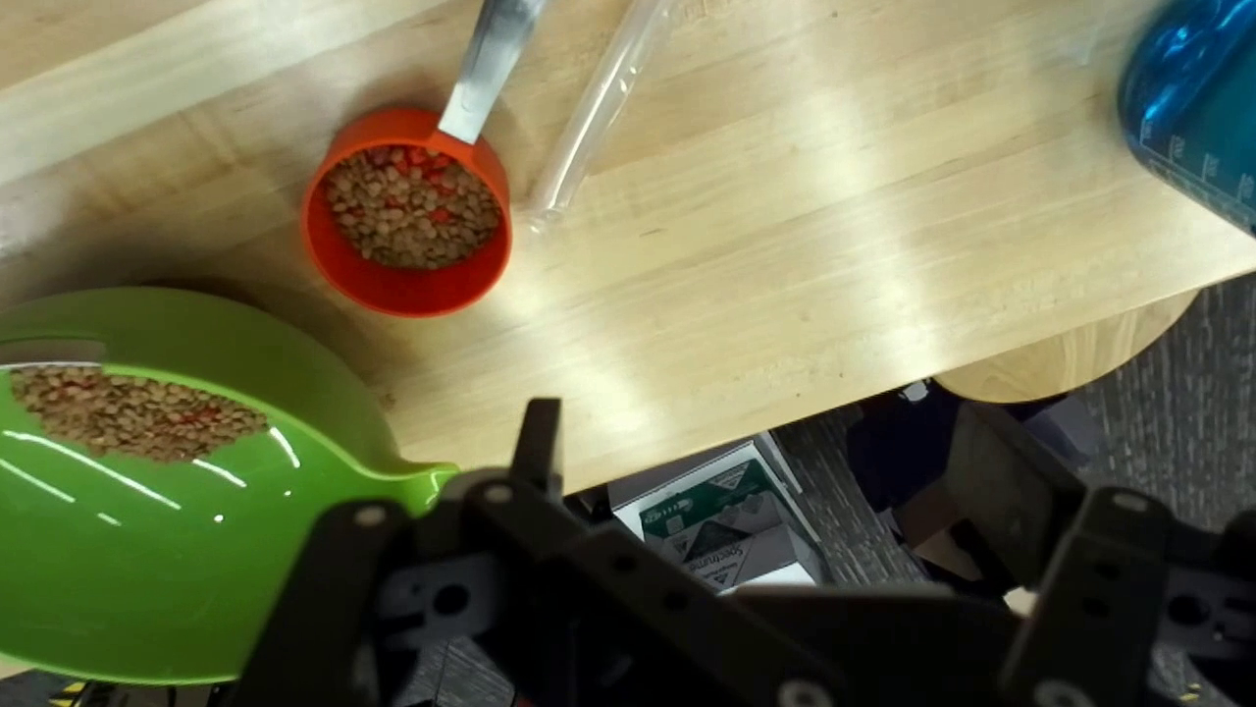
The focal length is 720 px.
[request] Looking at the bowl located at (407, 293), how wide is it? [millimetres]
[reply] 76 millimetres
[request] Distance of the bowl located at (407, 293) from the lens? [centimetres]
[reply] Approximately 28.9 centimetres.
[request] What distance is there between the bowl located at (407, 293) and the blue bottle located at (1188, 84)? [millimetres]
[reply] approx 310 millimetres
